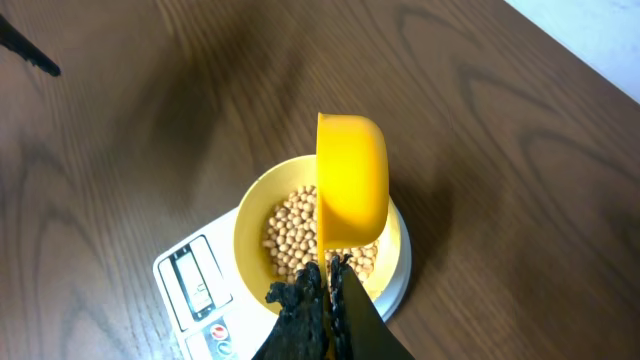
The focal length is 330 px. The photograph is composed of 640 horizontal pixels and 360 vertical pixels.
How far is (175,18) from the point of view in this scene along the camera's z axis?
16.99 inches

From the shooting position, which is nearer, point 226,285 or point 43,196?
point 226,285

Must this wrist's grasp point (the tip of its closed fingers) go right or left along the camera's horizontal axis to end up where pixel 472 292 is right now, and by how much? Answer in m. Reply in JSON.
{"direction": "right", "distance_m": 0.133}

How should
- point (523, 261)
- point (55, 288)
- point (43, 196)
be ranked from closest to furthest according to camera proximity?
point (523, 261)
point (55, 288)
point (43, 196)

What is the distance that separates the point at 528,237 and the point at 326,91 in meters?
0.245

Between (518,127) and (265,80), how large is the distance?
27.5cm

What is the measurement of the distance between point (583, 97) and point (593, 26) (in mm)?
66

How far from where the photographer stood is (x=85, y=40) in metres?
0.438

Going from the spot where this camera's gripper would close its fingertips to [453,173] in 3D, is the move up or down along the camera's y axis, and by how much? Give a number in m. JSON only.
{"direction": "up", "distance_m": 0.039}

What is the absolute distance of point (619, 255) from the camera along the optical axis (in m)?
0.273

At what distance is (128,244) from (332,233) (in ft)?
0.993

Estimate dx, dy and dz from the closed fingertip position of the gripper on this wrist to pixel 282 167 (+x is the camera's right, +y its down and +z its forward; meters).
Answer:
(-0.026, -0.043, 0.153)

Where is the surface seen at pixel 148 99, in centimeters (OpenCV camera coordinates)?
(-20.4, -9.5, 39.0)

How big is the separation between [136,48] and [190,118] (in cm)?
14.4

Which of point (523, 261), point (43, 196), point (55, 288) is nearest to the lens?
point (523, 261)

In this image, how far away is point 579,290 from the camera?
26.8cm

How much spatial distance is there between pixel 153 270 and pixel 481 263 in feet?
0.979

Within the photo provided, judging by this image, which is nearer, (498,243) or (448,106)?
(498,243)

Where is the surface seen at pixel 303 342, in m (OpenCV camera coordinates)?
(-0.003, 0.031, 0.061)

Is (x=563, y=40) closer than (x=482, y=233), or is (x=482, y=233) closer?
(x=482, y=233)

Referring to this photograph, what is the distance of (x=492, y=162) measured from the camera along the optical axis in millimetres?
313

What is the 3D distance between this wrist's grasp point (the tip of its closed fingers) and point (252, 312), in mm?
199

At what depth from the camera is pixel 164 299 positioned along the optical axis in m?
0.292

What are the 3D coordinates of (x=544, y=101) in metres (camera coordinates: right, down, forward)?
(0.232, -0.078, 0.327)

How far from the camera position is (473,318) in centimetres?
27.0

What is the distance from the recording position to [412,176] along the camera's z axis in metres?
0.317

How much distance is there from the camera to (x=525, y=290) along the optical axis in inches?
10.71
